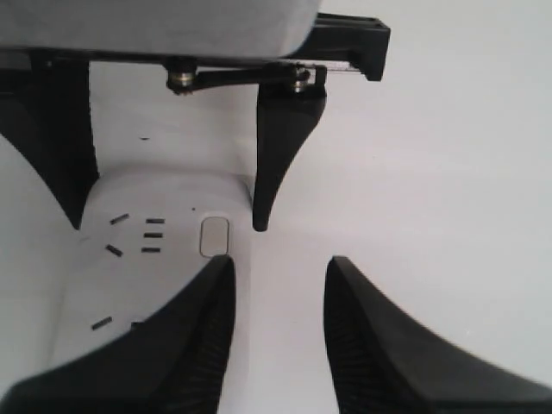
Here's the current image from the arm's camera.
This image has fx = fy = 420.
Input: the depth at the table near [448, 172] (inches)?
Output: 9.5
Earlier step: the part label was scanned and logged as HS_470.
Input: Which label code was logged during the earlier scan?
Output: HS_470
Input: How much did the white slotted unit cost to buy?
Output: I can't tell its price from the photo.
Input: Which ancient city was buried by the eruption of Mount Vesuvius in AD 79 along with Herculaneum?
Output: Pompeii was buried by that eruption.
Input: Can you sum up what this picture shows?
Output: Black gripper fingers reach in from the bottom edge over a pale surface, with a white slotted unit like a power strip on the left and another device with dark fingers at the top.
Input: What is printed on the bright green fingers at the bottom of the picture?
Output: The fingers at the bottom are black, not green, and no printing can be seen on them.
